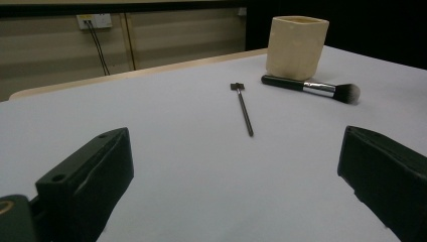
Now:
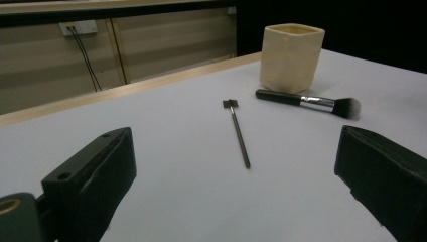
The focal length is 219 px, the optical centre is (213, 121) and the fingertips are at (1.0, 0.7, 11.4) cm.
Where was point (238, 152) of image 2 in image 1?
[243, 126]
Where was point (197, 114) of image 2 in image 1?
[206, 94]
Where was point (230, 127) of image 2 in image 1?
[236, 106]
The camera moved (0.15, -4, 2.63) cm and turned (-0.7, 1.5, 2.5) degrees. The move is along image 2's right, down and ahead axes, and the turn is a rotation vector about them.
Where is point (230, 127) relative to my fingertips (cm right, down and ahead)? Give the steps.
Same point in image 1: (236, 106)
Lens distortion: small
Without the rotation = (236, 106) rotated by (0.7, -1.5, -2.5) degrees = (230, 102)
Shift in y = 102 − 127 = -25 px
Pixels from centre = 102 − 121 = -19 px
Depth = (focal length × move down − pixels from centre × move ahead) / shift = (219 × (-4) − (-19) × 2.63) / (-25) = (-876 − (-49.97)) / (-25) = -826.03 / (-25) = 33.0 cm
Right of the camera = (x − centre x) × depth / focal length = (230 − 213) × 33.0 / 219 = 2.6 cm
Down from the camera = (y − centre y) × depth / focal length = (127 − 121) × 33.0 / 219 = 0.9 cm
Offset = (right, down, depth) − fingertips = (2.6, 0.9, 33.0) − (1.0, 0.7, 11.4) = (1.6, 0.2, 21.6) cm
Between the fingers? no
